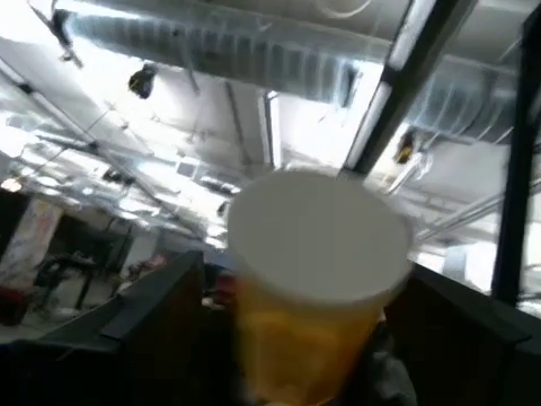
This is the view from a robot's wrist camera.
Looking at the spot at pixel (441, 205) and the spot at pixel (273, 47), what sits nearer the lens is the spot at pixel (273, 47).
Comparing the spot at pixel (488, 164) and the spot at pixel (413, 121), the smaller distance from the camera belongs to the spot at pixel (413, 121).
In this image, the depth of the spot at pixel (142, 77) is roughly 3.24 meters.
Seen from the camera, the spot at pixel (349, 69) lies at a depth of 2.02 meters.
The depth of the spot at pixel (459, 137) is 2.04 meters.
